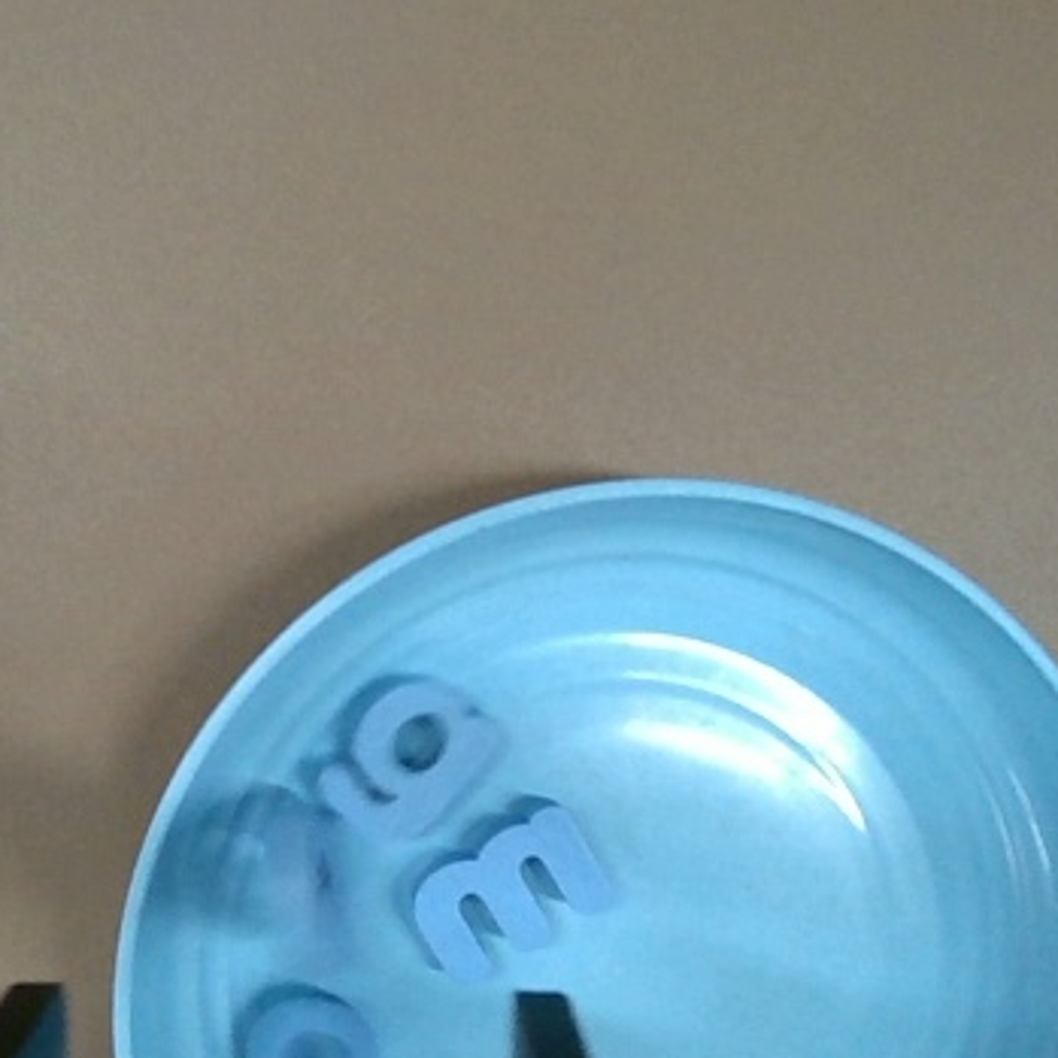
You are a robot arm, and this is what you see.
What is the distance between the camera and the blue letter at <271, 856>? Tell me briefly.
Approximately 22.4 cm.
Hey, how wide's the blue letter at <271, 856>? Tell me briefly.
2.2 cm wide.
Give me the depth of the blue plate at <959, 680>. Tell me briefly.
22.2 cm or so.
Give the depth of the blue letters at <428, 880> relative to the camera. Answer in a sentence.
The depth is 22.3 cm.
